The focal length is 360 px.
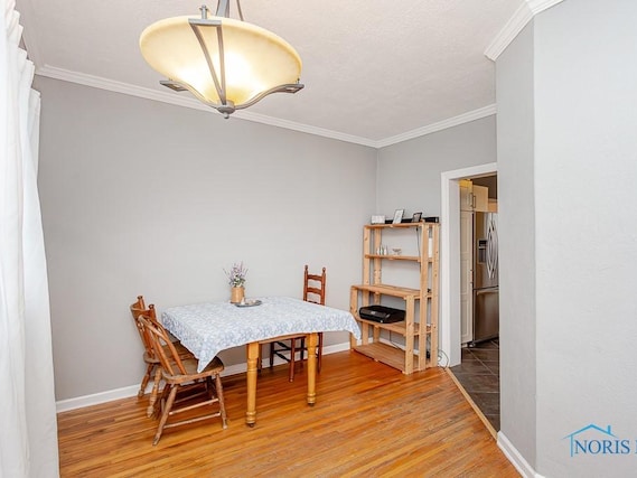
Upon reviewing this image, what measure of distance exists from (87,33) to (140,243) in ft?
5.22

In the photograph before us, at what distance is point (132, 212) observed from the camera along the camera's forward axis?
3.14 meters

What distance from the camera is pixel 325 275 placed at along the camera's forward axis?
394 cm

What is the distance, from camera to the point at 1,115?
114 centimetres

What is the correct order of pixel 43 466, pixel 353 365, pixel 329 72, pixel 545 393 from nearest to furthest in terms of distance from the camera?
pixel 43 466 → pixel 545 393 → pixel 329 72 → pixel 353 365

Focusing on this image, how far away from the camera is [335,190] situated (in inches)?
172

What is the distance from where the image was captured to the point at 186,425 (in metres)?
2.63

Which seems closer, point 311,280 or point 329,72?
point 329,72

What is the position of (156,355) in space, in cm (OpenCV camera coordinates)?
(-118, 85, 266)

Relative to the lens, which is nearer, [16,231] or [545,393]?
[16,231]

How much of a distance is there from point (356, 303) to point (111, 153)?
9.91 ft

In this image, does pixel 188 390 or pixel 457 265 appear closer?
pixel 188 390

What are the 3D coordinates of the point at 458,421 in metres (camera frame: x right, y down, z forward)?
(1.06, 1.37, 2.66)

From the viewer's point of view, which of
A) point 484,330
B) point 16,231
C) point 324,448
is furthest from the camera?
point 484,330

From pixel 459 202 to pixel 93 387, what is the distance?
3959 millimetres

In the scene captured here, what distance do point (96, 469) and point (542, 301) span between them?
8.87 feet

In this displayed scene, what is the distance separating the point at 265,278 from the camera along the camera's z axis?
3851 millimetres

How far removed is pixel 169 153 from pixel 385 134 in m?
2.49

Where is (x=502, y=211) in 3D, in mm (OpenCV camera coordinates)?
(1185, -180, 2270)

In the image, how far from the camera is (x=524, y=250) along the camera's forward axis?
1.99m

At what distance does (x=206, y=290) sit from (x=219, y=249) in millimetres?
418

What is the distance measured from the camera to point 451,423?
2630 mm

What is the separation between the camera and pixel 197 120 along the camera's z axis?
3.45 metres
